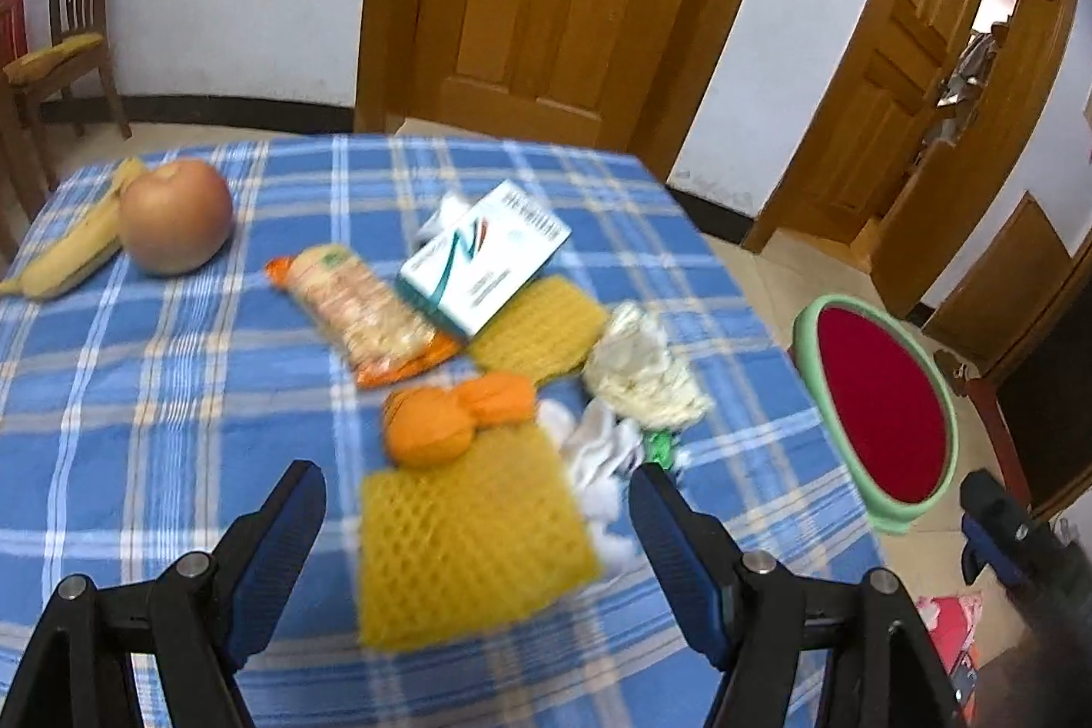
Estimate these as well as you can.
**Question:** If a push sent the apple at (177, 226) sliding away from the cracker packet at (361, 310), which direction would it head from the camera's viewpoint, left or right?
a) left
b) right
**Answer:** a

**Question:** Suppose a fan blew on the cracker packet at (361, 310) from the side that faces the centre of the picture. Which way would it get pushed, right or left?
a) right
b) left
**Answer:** b

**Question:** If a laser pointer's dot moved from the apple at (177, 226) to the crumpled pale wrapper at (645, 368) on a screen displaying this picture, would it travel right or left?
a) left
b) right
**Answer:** b

